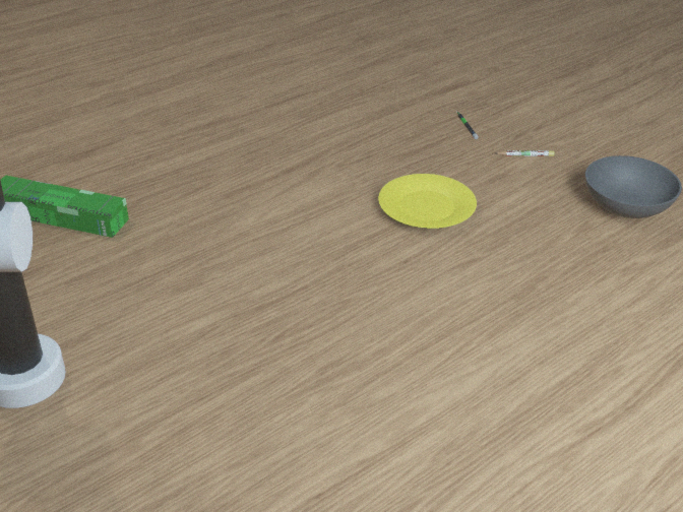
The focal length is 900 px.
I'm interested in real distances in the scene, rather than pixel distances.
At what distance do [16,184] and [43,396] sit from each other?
40.3 cm

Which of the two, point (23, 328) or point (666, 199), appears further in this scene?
point (666, 199)

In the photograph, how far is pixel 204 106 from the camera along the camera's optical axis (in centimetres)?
153.7

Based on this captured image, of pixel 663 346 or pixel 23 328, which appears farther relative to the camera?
pixel 663 346

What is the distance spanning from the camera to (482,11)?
6.198 ft

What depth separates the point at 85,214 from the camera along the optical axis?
48.04 inches

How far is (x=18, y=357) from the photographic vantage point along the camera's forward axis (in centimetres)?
96.0

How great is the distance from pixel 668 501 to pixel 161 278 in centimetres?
65.7

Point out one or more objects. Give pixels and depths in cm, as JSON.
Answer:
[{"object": "plate", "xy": [427, 200], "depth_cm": 130.6}, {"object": "bowl", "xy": [632, 186], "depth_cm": 133.4}, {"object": "box", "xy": [67, 206], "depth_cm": 122.4}, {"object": "pencil", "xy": [525, 153], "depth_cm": 141.2}]

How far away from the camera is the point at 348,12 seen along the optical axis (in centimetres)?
187.4

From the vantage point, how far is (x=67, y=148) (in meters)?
1.418

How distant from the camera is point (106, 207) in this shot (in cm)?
122.4

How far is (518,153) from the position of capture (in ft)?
4.631

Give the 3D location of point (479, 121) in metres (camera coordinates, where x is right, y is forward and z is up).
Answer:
(0.232, 1.507, 0.227)

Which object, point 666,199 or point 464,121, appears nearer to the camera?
point 666,199

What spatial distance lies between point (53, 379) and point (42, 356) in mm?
30

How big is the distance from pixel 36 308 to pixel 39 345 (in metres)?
0.141

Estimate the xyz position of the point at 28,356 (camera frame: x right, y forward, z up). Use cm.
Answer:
(-33.4, 96.8, -10.7)
